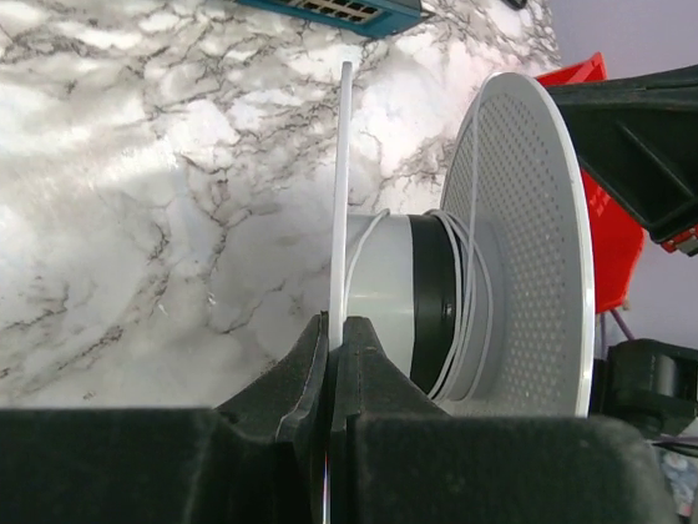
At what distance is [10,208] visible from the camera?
0.693 ft

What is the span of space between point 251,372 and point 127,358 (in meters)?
0.071

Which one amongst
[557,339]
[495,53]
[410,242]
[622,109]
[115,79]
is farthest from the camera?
[495,53]

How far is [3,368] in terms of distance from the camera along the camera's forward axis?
205 millimetres

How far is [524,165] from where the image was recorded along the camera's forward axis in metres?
0.160

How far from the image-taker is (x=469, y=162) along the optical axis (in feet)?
0.695

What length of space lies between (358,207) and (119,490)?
333mm

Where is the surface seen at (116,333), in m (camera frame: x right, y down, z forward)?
(-0.112, 0.035, 0.237)

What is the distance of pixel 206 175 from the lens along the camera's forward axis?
10.89 inches

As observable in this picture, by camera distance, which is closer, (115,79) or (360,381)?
(360,381)

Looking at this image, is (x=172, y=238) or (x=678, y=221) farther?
(x=172, y=238)

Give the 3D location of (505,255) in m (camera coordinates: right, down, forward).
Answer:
(0.056, -0.002, 0.172)

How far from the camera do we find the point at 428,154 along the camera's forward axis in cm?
42.5

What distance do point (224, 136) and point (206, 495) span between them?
273mm

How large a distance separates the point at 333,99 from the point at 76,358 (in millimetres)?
233

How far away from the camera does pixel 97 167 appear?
237mm

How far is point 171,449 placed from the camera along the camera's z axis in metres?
0.033
